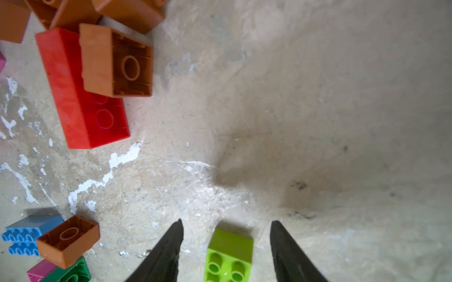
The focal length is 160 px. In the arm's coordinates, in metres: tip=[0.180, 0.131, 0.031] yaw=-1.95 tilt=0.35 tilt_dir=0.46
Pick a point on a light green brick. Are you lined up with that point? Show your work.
Light green brick: at (229, 254)
Spot straight below the gripper: (234, 205)
Gap right in the picture ≈ 0.001 m
Gap up in the picture ≈ -0.026 m
Picture right, in the arm's axes = (cos(yaw), sin(yaw)) = (cos(-1.95), sin(-1.95)) = (-0.370, -0.929)
Picture up, in the arm's axes = (-sin(yaw), cos(yaw)) = (0.929, -0.370)
Move = gap right × picture right + gap up × picture up = 0.001 × (-0.370, -0.929) + (-0.026) × (0.929, -0.370) = (-0.025, 0.009) m
New position = tip + move = (0.180, 0.131) + (-0.025, 0.009) = (0.155, 0.140) m
Distance to move = √((-0.025)² + 0.009²) = 0.027 m
Lined up (within 0.02 m)? 0.027 ≥ 0.02, so no
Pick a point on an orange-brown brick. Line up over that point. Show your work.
Orange-brown brick: at (115, 61)
Spot straight below the gripper: (234, 205)
Gap right in the picture ≈ -0.065 m
Gap up in the picture ≈ 0.090 m
Picture right, in the arm's axes = (cos(yaw), sin(yaw)) = (cos(-1.95), sin(-1.95)) = (-0.370, -0.929)
Picture up, in the arm's axes = (-sin(yaw), cos(yaw)) = (0.929, -0.370)
Move = gap right × picture right + gap up × picture up = -0.065 × (-0.370, -0.929) + 0.090 × (0.929, -0.370) = (0.108, 0.027) m
New position = tip + move = (0.180, 0.131) + (0.108, 0.027) = (0.288, 0.158) m
Distance to move = √(0.108² + 0.027²) = 0.111 m
Already lined up (within 0.02 m)? 0.111 ≥ 0.02, so no
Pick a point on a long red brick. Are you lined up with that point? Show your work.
Long red brick: at (80, 93)
Spot straight below the gripper: (234, 205)
Gap right in the picture ≈ -0.088 m
Gap up in the picture ≈ 0.073 m
Picture right, in the arm's axes = (cos(yaw), sin(yaw)) = (cos(-1.95), sin(-1.95)) = (-0.370, -0.929)
Picture up, in the arm's axes = (-sin(yaw), cos(yaw)) = (0.929, -0.370)
Move = gap right × picture right + gap up × picture up = -0.088 × (-0.370, -0.929) + 0.073 × (0.929, -0.370) = (0.100, 0.055) m
New position = tip + move = (0.180, 0.131) + (0.100, 0.055) = (0.280, 0.186) m
Distance to move = √(0.100² + 0.055²) = 0.114 m
Lined up (within 0.02 m)? 0.114 ≥ 0.02, so no
